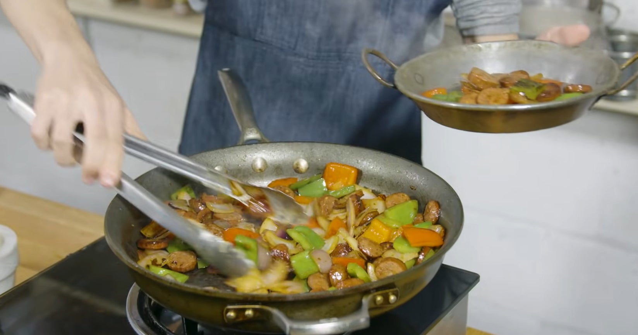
Prompt: Longest side of the pan rim seen at (x=285, y=296) — how long? Answer in a sentence.
Response: The estimate for the length of the pan rim seen at (x=285, y=296) is 279 millimeters.

Prompt: Which is at a greater distance from the camera, the orange bell pepper piece seen at (x=422, y=237) or the pan rim seen at (x=285, y=296)? Answer in a sentence.
Response: Between the orange bell pepper piece seen at (x=422, y=237) and the pan rim seen at (x=285, y=296), the object deeper in the scene is the orange bell pepper piece.

Prompt: How far from the camera would you say the green bell pepper piece seen at (x=169, y=272) is? Answer in a sentence.
Response: The green bell pepper piece seen at (x=169, y=272) lies at roughly 967 millimeters from the camera.

